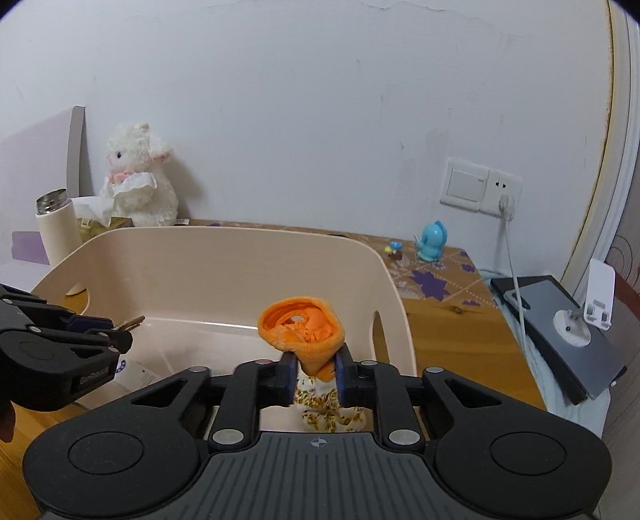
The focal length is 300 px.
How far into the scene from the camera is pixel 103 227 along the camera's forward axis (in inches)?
15.08

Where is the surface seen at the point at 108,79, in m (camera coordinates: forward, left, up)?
(0.401, 0.453, 0.428)

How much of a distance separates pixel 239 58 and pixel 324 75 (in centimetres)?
15.4

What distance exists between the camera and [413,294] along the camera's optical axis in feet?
1.358

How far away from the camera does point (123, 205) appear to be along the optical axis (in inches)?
16.24

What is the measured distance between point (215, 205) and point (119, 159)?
22.0 centimetres

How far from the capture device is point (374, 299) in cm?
24.5

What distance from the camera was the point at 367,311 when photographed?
263mm

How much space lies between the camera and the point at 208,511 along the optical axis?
3.5 cm

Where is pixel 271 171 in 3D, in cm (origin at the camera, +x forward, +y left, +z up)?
(51.8, 9.1, 19.9)

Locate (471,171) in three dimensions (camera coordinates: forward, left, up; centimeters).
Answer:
(47.7, -27.9, 20.0)

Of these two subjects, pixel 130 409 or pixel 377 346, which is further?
pixel 377 346

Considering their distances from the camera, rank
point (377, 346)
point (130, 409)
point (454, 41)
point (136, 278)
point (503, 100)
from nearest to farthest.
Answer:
point (130, 409)
point (377, 346)
point (136, 278)
point (454, 41)
point (503, 100)

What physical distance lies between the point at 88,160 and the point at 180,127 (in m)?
0.283

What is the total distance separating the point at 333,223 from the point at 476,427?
52.9 cm

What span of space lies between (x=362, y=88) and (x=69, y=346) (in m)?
0.513

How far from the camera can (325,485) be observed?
44 mm

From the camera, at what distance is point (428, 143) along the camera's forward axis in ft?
1.517

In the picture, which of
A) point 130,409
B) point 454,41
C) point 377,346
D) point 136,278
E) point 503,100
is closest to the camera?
point 130,409

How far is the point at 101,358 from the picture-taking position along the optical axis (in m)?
0.120

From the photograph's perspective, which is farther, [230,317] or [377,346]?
[230,317]

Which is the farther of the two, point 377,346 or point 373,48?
point 373,48

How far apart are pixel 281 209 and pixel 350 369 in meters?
0.491
